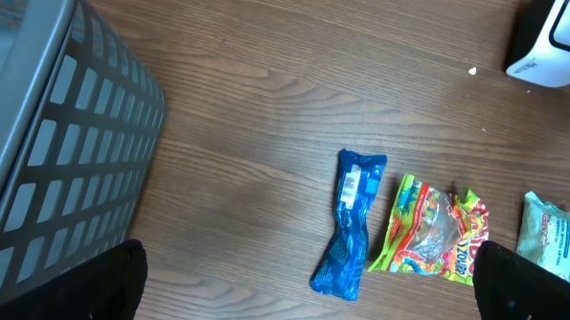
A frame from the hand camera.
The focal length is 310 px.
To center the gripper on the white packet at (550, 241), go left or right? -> Right.
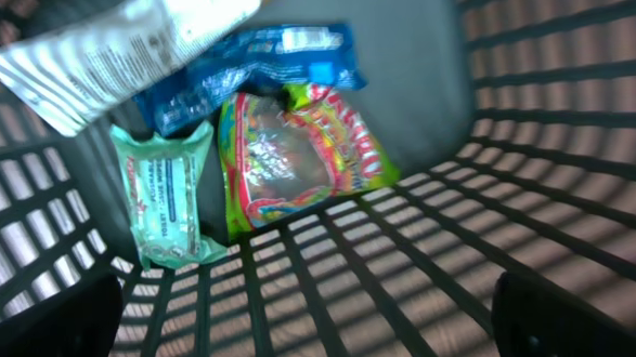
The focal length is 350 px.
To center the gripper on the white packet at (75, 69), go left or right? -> Left.
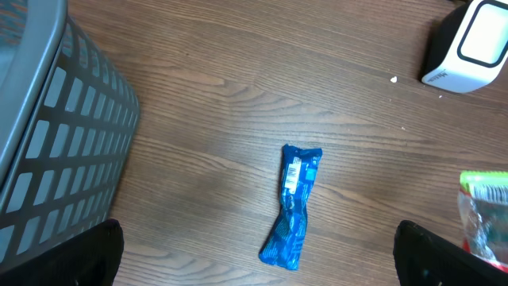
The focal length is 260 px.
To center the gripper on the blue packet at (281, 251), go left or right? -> Right.
